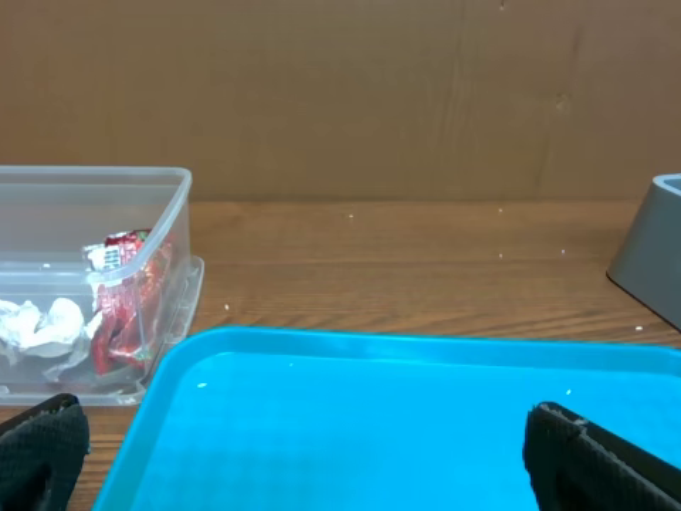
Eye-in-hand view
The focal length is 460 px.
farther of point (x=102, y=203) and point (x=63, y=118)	Point (x=63, y=118).
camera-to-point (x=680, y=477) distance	0.07 m.
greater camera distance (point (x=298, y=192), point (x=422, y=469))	Point (x=298, y=192).
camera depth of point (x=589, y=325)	0.41 m.
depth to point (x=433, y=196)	0.64 m.
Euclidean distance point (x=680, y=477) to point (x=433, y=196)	0.59 m.
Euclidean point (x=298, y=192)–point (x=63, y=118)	0.31 m.
